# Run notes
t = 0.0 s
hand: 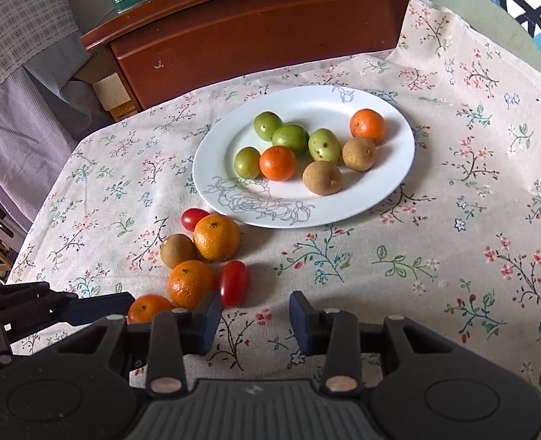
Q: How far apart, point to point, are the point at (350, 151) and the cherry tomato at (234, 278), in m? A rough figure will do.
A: 0.13 meters
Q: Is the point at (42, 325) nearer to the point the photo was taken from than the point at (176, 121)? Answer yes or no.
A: yes
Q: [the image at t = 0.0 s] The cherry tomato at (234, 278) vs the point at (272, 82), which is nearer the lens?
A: the cherry tomato at (234, 278)
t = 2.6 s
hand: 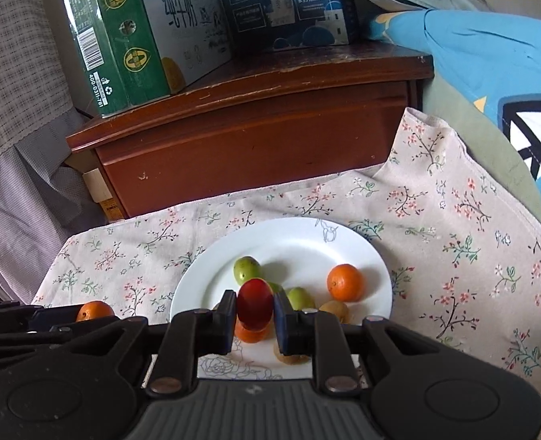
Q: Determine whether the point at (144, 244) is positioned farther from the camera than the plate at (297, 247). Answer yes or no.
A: yes
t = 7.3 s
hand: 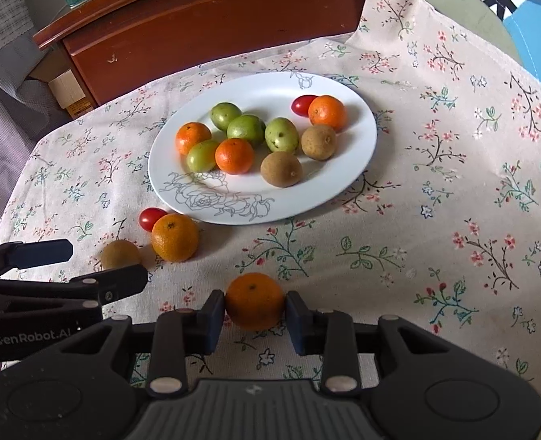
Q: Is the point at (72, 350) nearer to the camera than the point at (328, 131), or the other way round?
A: the point at (72, 350)
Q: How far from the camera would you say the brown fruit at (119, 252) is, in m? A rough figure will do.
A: 0.19 meters
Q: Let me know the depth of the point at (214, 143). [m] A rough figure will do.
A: 0.24 meters
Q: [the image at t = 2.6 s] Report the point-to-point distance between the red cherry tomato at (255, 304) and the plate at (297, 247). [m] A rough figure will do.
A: 0.18 meters
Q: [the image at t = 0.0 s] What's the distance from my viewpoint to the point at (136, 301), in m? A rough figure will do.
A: 0.18 meters
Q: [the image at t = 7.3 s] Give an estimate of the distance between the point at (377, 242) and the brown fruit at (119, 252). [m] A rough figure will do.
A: 0.18 meters
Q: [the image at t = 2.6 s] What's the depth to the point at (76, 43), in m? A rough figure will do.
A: 0.27 meters
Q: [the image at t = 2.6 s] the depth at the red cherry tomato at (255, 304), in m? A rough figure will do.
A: 0.13 meters
